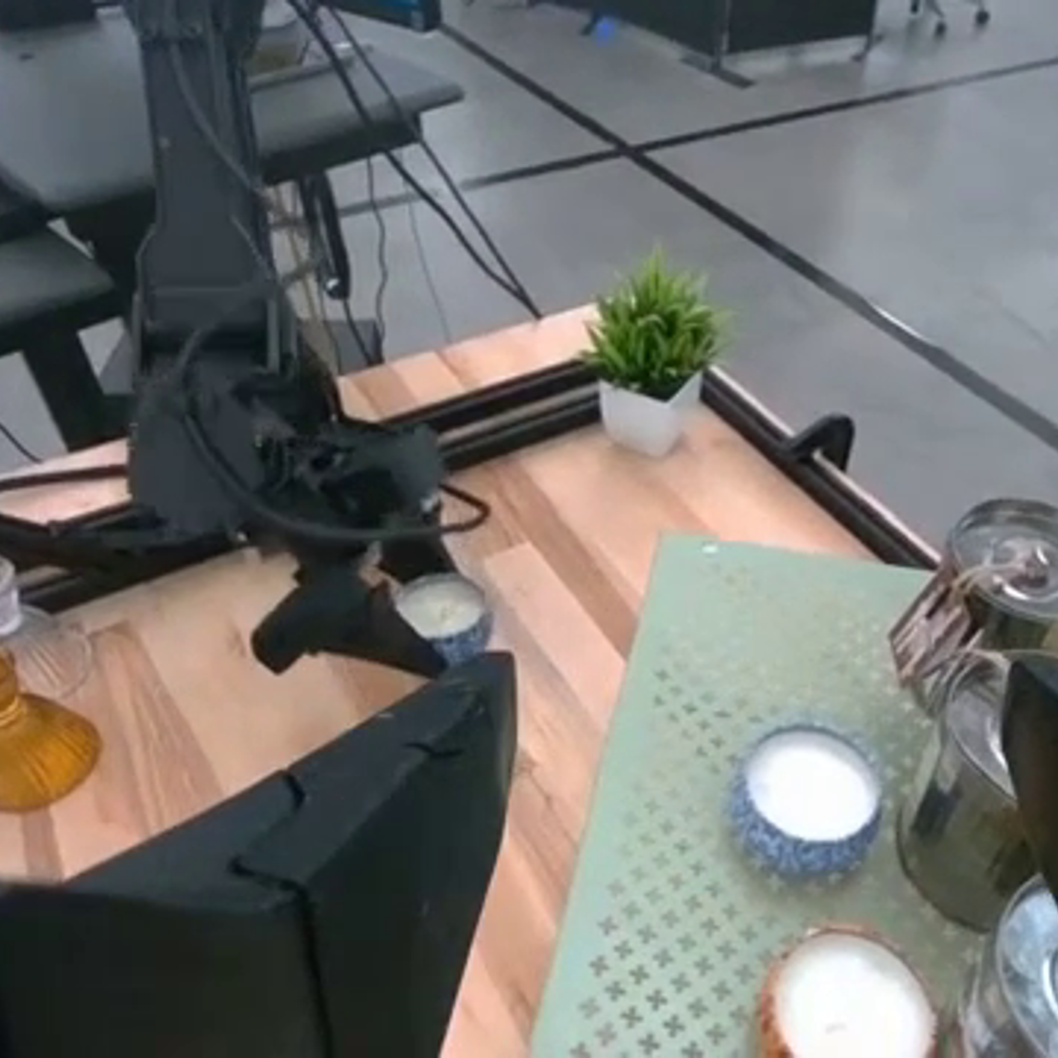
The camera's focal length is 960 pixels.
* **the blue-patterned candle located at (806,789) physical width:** 58 mm.
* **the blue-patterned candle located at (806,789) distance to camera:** 387 mm.
